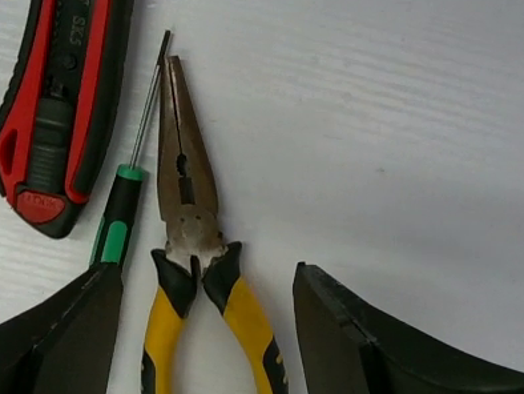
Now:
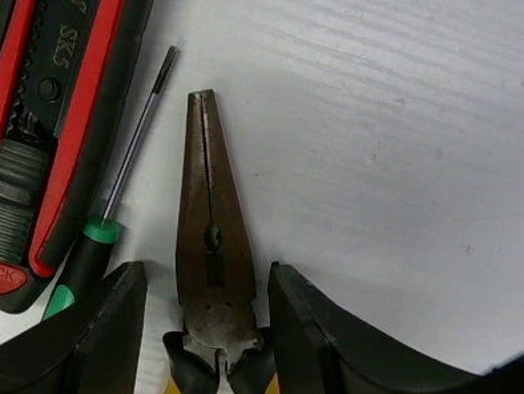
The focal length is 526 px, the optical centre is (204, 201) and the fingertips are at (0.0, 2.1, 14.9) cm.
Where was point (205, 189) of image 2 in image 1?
[175, 127]
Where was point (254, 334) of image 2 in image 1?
[219, 243]
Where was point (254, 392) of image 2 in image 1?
[222, 290]
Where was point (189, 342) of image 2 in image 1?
[170, 251]
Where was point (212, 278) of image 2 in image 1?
[184, 197]
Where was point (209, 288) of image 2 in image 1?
[182, 205]
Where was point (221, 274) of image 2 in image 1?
[191, 194]
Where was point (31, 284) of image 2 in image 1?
[68, 209]
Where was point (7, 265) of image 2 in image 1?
[50, 195]
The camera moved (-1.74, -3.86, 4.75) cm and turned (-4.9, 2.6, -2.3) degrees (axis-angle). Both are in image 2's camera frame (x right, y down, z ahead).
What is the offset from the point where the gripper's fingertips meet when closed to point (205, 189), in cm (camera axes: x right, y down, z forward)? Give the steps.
Match in image 1: (175, 127)
Lens distortion: small
With the camera's turn undone = (175, 127) rotated by (4.9, -2.6, 2.3) degrees = (154, 78)
Disparity in y = 78 - 189 = -111 px
Pixels from centre = 78 - 201 = -123 px
Depth = (focal length * move down - pixels from centre * move ahead) / disparity = (526 * (-3.86) - (-123) * 4.75) / (-111) = (-2030.36 - (-584.25)) / (-111) = -1446.11 / (-111) = 13.0 cm
Right of the camera = (x - centre x) * depth / focal length = (205 - 204) * 13.0 / 526 = 0.0 cm
Down from the camera = (y - centre y) * depth / focal length = (189 - 201) * 13.0 / 526 = -0.3 cm
Offset = (right, down, depth) - fingertips = (0.0, -0.3, 13.0) - (0.0, 2.1, 14.9) = (0.0, -2.4, -1.9) cm
Between the fingers? no
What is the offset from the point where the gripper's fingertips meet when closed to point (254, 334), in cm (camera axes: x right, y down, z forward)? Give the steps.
Match in image 1: (219, 243)
Lens distortion: small
With the camera's turn undone = (219, 243) rotated by (4.9, -2.6, 2.3) degrees = (194, 198)
Disparity in y = 198 - 334 = -136 px
Pixels from centre = 198 - 201 = -3 px
Depth = (focal length * move down - pixels from centre * move ahead) / disparity = (526 * (-3.86) - (-3) * 4.75) / (-136) = (-2030.36 - (-14.25)) / (-136) = -2016.11 / (-136) = 14.8 cm
Right of the camera = (x - centre x) * depth / focal length = (254 - 204) * 14.8 / 526 = 1.4 cm
Down from the camera = (y - centre y) * depth / focal length = (334 - 201) * 14.8 / 526 = 3.7 cm
Offset = (right, down, depth) - fingertips = (1.4, 3.7, 14.8) - (0.0, 2.1, 14.9) = (1.4, 1.6, -0.1) cm
Between the fingers? maybe
